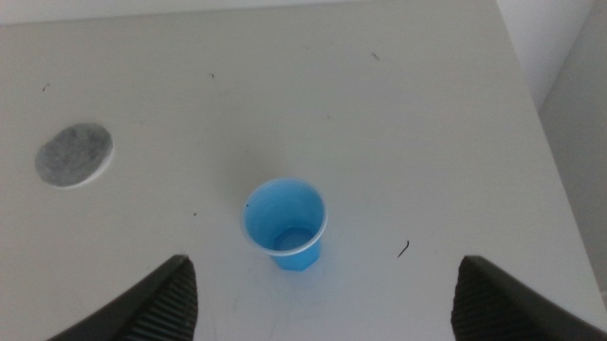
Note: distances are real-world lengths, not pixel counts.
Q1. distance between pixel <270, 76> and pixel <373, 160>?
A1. Roughly 6.8 inches

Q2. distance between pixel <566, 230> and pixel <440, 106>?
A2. Roughly 6.9 inches

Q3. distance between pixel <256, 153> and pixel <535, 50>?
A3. Roughly 20.6 inches

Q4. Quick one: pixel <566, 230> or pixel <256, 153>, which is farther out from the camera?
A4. Pixel <256, 153>

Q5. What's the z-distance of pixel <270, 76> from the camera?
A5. Roughly 20.8 inches

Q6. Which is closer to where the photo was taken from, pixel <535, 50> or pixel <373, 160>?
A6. Pixel <373, 160>

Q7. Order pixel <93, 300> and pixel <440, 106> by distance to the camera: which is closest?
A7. Pixel <93, 300>

